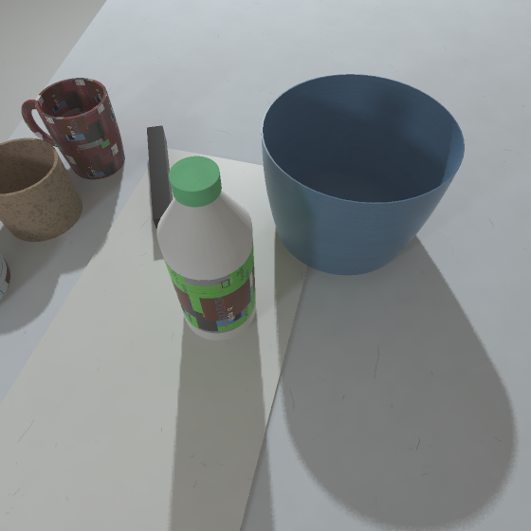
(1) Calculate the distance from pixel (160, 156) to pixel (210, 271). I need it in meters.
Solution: 0.24 m.
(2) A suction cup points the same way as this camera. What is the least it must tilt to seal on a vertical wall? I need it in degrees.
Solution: 56°.
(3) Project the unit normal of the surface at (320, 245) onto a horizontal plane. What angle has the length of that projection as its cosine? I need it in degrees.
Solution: 8°.
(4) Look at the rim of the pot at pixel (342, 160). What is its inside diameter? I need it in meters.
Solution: 0.16 m.
